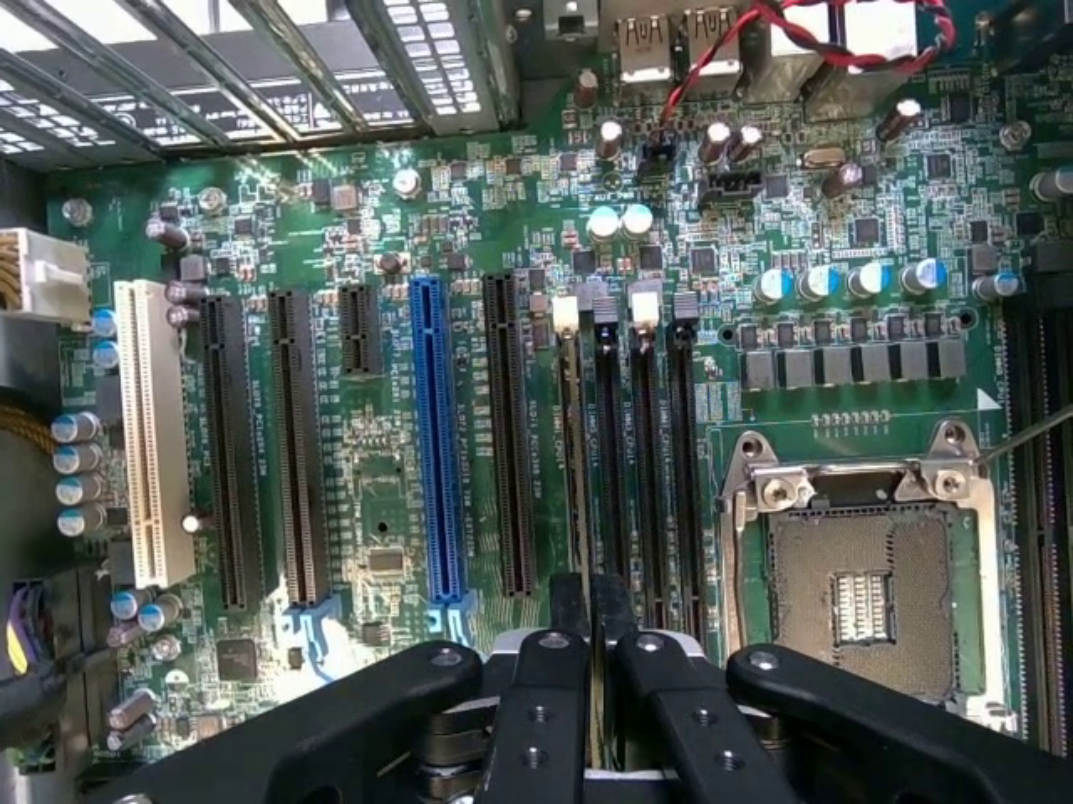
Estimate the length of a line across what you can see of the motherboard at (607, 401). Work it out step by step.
True size ≈ 26.6 cm
Edge pixels: (97, 416), (1008, 390)
Size in the image = √((1008 − 97)² + (416 − 390)²) = 911 px
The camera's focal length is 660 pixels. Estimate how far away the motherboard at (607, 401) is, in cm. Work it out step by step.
Depth = focal length × true size ÷ size in the image = 660 × 26.6 ÷ 911 = 19.3 cm
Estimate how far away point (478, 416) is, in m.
0.193
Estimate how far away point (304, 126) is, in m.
0.193
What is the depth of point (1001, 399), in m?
0.184
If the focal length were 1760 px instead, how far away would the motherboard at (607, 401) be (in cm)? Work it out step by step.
Depth = focal length × true size ÷ size in the image = 1760 × 26.6 ÷ 911 = 51.4 cm
